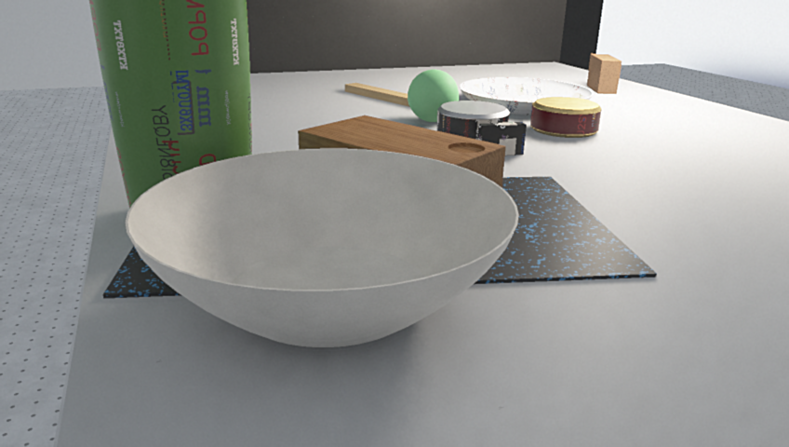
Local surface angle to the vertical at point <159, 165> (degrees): 3°
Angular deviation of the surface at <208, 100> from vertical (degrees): 2°
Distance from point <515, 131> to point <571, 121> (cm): 11.2 centimeters
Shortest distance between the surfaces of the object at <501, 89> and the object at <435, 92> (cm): 5.4 centimeters
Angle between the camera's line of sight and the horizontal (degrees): 23°
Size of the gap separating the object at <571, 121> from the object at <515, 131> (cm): 8.8 centimeters
